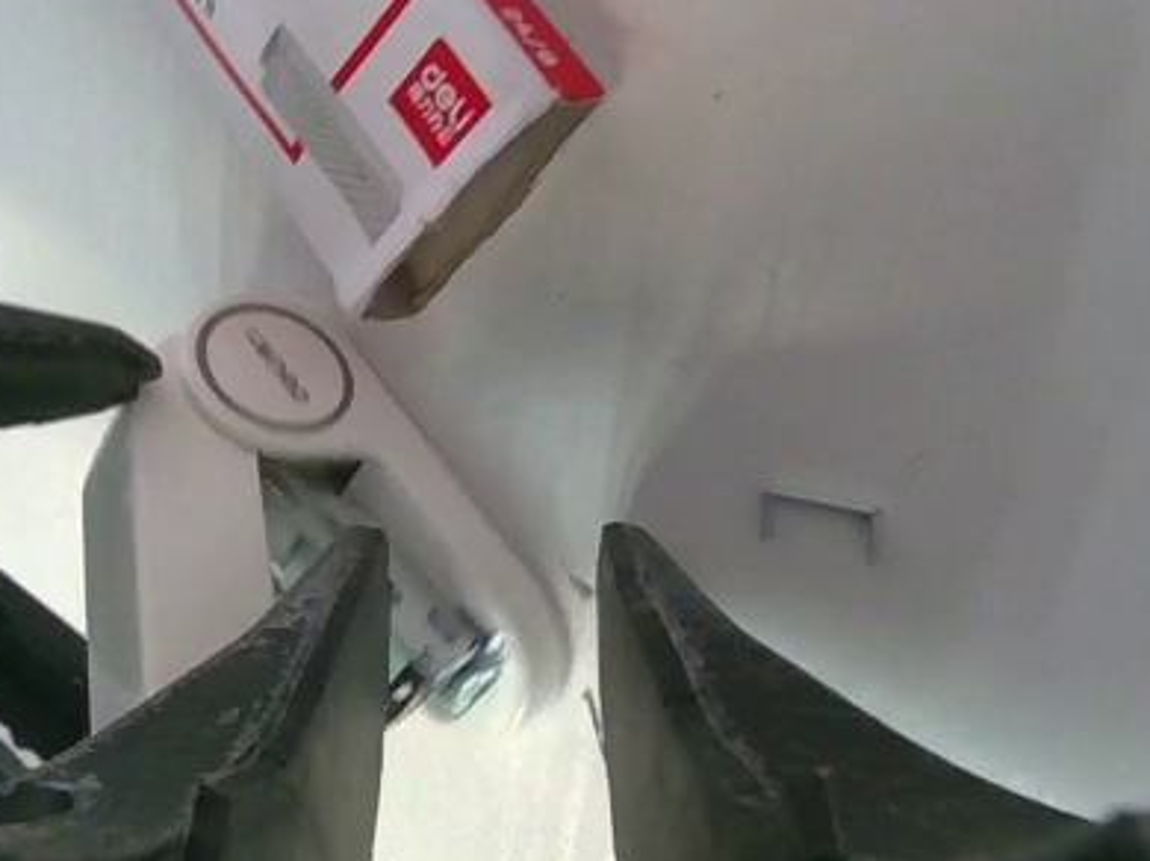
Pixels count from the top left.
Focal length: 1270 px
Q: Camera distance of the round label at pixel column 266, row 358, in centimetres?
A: roughly 16.1 centimetres
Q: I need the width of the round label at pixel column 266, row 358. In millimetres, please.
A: roughly 21 millimetres
